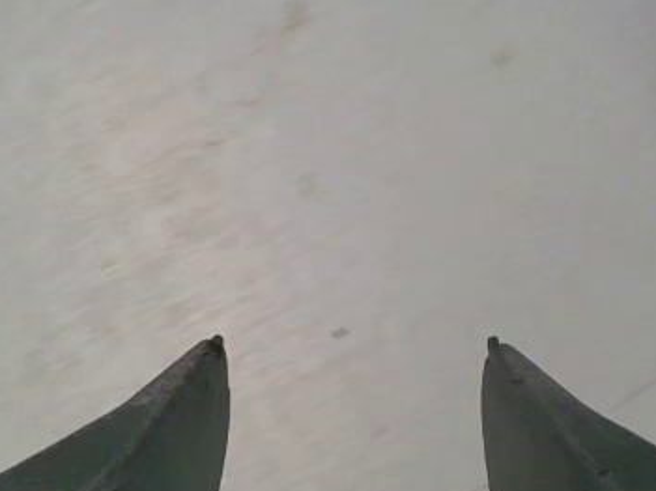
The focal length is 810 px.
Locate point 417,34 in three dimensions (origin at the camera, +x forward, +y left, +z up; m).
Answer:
(0.260, -0.029, 0.068)

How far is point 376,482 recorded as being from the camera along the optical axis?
0.932 feet

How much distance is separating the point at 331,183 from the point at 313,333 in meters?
0.053

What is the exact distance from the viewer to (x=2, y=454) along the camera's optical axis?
1.108 ft

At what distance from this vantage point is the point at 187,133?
0.291m

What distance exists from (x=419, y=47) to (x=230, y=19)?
0.221ft

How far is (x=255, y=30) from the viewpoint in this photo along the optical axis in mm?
278

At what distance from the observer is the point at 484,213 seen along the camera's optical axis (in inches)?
10.24

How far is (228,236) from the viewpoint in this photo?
0.955ft

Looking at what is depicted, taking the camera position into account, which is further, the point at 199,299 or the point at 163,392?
the point at 199,299

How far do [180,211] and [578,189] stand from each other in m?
0.140

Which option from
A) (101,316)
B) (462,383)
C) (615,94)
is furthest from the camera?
(101,316)

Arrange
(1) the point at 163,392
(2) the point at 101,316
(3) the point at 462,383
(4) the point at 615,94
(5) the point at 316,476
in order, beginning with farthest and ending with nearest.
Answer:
(2) the point at 101,316 > (5) the point at 316,476 > (3) the point at 462,383 > (4) the point at 615,94 > (1) the point at 163,392

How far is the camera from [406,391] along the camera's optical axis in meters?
0.276

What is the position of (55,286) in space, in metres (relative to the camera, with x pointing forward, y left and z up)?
(0.318, 0.106, -0.016)

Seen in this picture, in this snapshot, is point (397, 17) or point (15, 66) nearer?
point (397, 17)

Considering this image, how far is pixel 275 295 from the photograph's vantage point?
28.8 centimetres

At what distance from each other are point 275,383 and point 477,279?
0.084 metres

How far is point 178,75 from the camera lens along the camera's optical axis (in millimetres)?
290

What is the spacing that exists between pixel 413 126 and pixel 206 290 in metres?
0.097

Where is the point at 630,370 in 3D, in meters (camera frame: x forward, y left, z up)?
(0.251, -0.096, -0.040)

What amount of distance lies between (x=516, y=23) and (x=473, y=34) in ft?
0.045

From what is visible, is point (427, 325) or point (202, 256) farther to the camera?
point (202, 256)
